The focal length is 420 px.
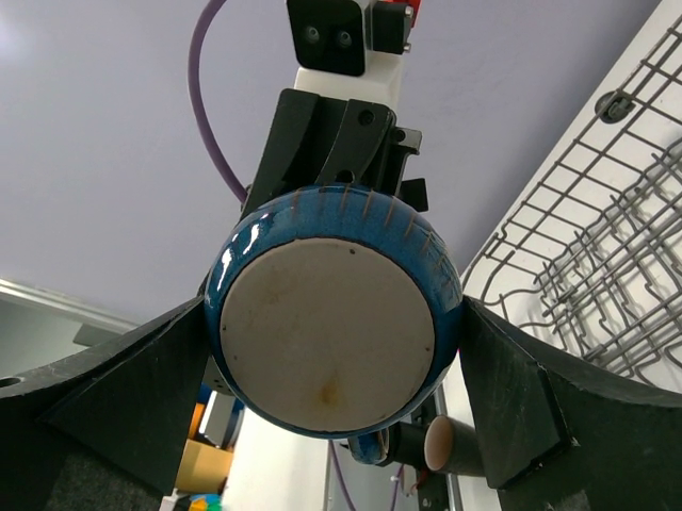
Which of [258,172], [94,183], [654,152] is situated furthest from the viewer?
[94,183]

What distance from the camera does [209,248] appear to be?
83.4 cm

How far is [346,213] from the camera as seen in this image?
0.379ft

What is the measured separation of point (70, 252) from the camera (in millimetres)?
860

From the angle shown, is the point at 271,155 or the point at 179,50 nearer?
the point at 271,155

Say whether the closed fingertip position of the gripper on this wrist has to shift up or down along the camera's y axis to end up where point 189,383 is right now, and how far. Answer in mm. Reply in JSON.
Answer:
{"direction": "down", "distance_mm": 19}

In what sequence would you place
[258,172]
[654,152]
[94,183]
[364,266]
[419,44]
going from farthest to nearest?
[94,183]
[419,44]
[654,152]
[258,172]
[364,266]

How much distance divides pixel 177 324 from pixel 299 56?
0.553 feet

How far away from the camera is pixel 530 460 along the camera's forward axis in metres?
0.082

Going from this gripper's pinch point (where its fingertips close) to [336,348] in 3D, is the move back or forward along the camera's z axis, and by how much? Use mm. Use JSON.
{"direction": "back", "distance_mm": 28}

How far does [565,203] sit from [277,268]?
0.557 meters

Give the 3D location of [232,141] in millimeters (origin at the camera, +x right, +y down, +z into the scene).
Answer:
(-197, -189, 707)

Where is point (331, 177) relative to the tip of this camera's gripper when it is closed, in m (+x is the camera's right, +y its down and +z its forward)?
(-0.003, -0.053, 0.040)

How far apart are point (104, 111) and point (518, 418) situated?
79.2 centimetres

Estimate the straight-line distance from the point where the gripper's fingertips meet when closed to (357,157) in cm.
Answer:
7.5

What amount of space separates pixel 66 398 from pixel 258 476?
259.1 cm

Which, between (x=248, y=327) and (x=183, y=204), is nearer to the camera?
(x=248, y=327)

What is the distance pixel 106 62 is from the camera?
0.644 meters

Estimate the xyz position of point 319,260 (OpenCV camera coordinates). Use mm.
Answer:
(-8, 2, 113)

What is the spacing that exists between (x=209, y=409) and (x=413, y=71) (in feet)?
3.000

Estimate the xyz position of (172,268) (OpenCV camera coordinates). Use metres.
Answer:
(-0.369, 0.033, 0.871)

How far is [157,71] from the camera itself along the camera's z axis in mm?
649

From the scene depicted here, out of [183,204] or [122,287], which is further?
[122,287]

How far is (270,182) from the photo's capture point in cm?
19.4

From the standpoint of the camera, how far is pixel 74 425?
71mm

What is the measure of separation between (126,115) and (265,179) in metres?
0.627

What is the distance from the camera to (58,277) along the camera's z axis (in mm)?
901
